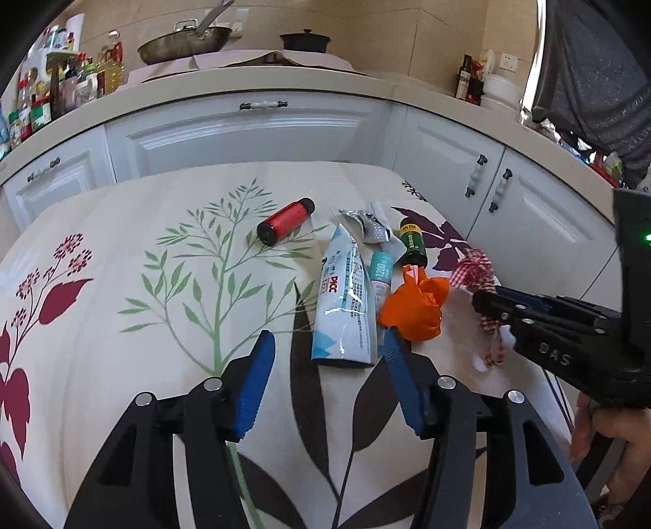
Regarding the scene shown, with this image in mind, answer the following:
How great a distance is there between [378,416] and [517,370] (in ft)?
0.415

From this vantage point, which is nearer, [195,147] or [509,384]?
[509,384]

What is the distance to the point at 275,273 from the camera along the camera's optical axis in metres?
0.197

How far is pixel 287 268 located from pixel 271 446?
13.5cm

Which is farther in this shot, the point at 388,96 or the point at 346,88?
the point at 388,96

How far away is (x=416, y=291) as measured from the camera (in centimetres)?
15.3

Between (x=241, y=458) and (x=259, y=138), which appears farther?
(x=259, y=138)

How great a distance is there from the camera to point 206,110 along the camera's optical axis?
0.429 m

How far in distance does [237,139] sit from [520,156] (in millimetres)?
667

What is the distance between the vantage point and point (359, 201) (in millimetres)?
303

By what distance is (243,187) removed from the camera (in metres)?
0.301

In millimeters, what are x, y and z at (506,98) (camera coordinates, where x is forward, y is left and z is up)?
(577, -669, 658)

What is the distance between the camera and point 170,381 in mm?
118

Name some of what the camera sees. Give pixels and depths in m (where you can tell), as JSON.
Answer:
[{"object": "orange bag", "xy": [414, 305], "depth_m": 0.149}, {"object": "red bottle", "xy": [284, 221], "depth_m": 0.218}, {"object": "white tube pouch", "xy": [346, 301], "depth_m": 0.154}, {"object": "pan", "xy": [183, 41]}, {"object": "flower-print tablecloth", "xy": [121, 252], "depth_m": 0.188}, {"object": "green bottle", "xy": [413, 243], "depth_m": 0.210}]

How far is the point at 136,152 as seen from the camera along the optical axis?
401mm

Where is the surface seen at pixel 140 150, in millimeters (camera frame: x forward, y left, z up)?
(403, 439, 286)

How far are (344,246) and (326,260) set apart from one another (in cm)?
1.7

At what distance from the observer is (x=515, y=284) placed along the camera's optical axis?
0.491 metres
